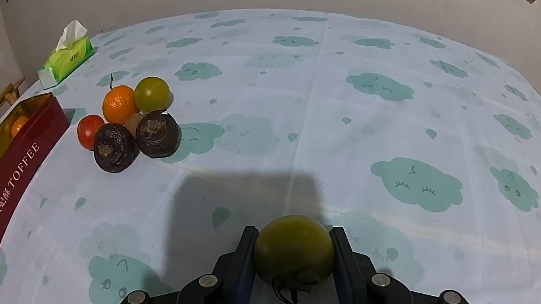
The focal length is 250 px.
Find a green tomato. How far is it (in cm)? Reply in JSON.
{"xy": [293, 249], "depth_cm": 9.3}
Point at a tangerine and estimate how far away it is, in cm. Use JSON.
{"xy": [119, 104], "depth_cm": 18.0}
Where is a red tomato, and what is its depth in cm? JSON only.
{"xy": [90, 131], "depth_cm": 16.3}
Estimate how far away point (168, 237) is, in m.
0.13
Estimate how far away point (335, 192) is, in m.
0.15
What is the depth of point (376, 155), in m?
0.17
